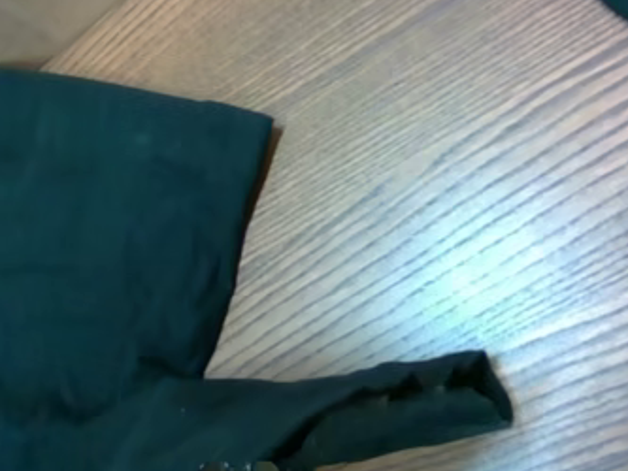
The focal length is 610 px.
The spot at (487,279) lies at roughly 36 cm from the camera.
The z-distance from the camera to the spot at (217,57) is 45 cm.
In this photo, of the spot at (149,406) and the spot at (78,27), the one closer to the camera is the spot at (149,406).
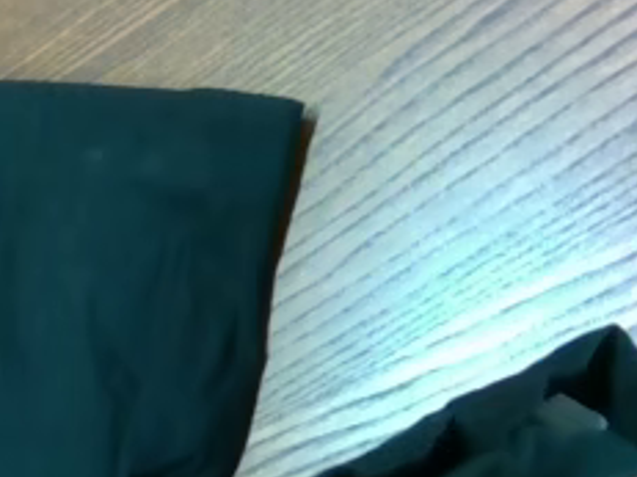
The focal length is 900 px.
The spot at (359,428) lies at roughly 40 cm from the camera.
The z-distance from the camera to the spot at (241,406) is 41 cm.
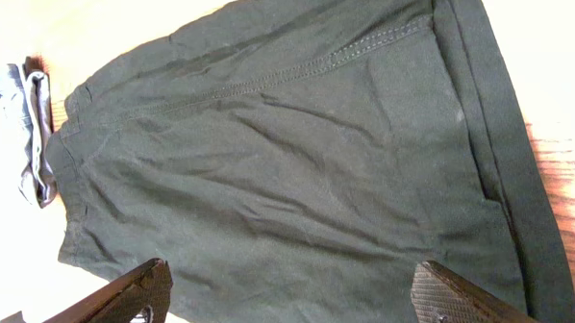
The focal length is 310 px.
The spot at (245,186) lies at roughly 27 cm from the camera.
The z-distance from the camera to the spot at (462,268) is 19 cm.
